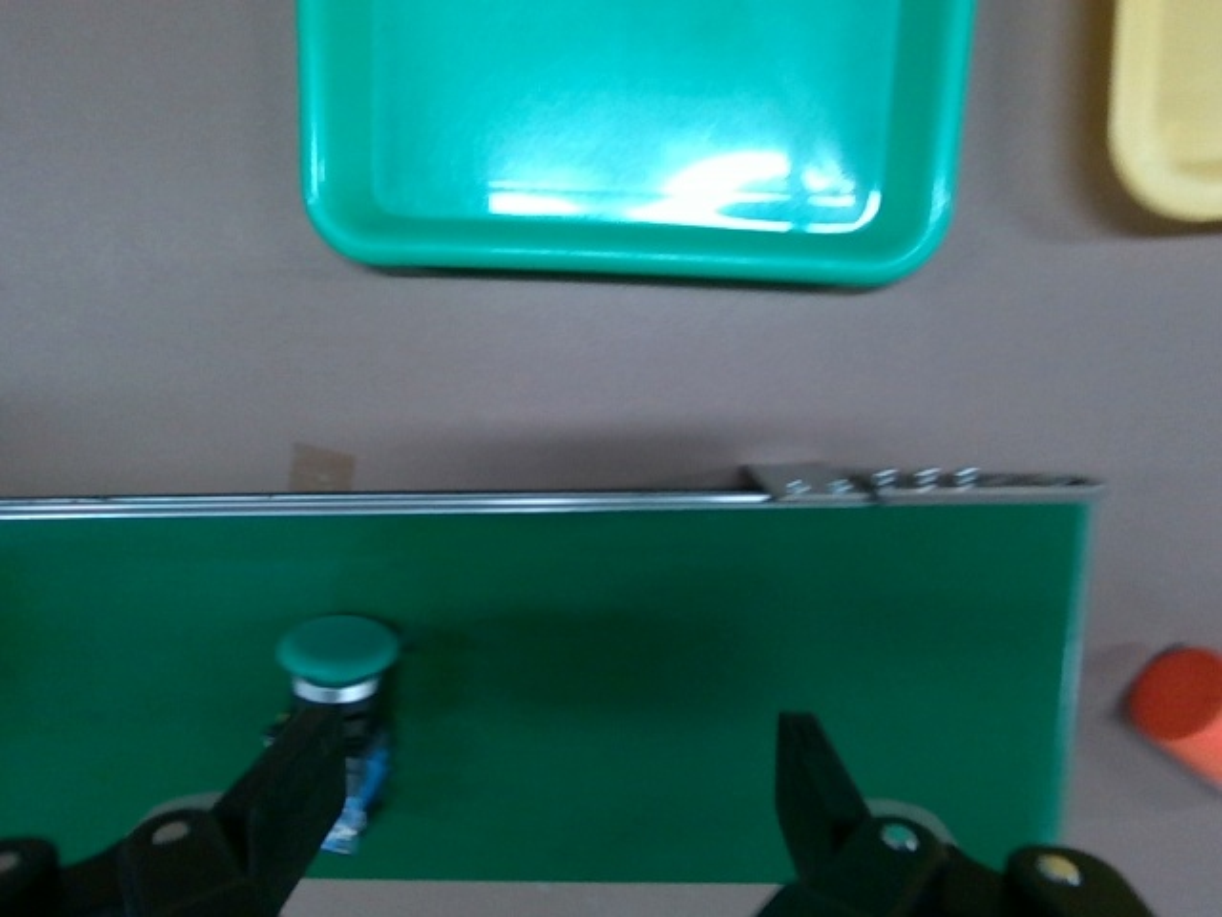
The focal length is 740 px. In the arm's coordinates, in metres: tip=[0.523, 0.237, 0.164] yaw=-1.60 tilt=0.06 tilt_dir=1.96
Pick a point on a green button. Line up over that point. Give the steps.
Green button: at (337, 650)
Where the gripper would land: (599, 588)
Error right in the picture ≈ -0.094 m
Error up in the picture ≈ -0.021 m
Picture right, in the arm's axes = (cos(yaw), sin(yaw)) = (cos(-1.60), sin(-1.60)) = (-0.029, -1.000)
Picture up, in the arm's axes = (-sin(yaw), cos(yaw)) = (1.000, -0.029)
Move = error right × picture right + error up × picture up = -0.094 × (-0.029, -1.000) + (-0.021) × (1.000, -0.029) = (-0.018, 0.095) m
Target = tip + move = (0.523, 0.237) + (-0.018, 0.095) = (0.505, 0.332) m
Length of the move = √((-0.018)² + 0.095²) = 0.097 m
Lined up already (within 0.02 m)? 0.097 ≥ 0.02, so no
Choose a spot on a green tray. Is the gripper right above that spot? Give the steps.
Green tray: at (676, 138)
Where the gripper would land: (599, 588)
Error right in the picture ≈ 0.029 m
Error up in the picture ≈ 0.170 m
Picture right, in the arm's axes = (cos(yaw), sin(yaw)) = (cos(-1.60), sin(-1.60)) = (-0.029, -1.000)
Picture up, in the arm's axes = (-sin(yaw), cos(yaw)) = (1.000, -0.029)
Move = error right × picture right + error up × picture up = 0.029 × (-0.029, -1.000) + 0.170 × (1.000, -0.029) = (0.169, -0.034) m
Target = tip + move = (0.523, 0.237) + (0.169, -0.034) = (0.692, 0.203) m
Length of the move = √(0.169² + (-0.034)²) = 0.172 m
Lined up (within 0.02 m)? 0.172 ≥ 0.02, so no
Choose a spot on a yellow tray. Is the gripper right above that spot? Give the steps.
Yellow tray: at (1165, 125)
Where the gripper would land: (599, 588)
Error right in the picture ≈ 0.222 m
Error up in the picture ≈ 0.171 m
Picture right, in the arm's axes = (cos(yaw), sin(yaw)) = (cos(-1.60), sin(-1.60)) = (-0.029, -1.000)
Picture up, in the arm's axes = (-sin(yaw), cos(yaw)) = (1.000, -0.029)
Move = error right × picture right + error up × picture up = 0.222 × (-0.029, -1.000) + 0.171 × (1.000, -0.029) = (0.165, -0.227) m
Target = tip + move = (0.523, 0.237) + (0.165, -0.227) = (0.688, 0.010) m
Length of the move = √(0.165² + (-0.227)²) = 0.281 m
Lined up (within 0.02 m)? 0.281 ≥ 0.02, so no
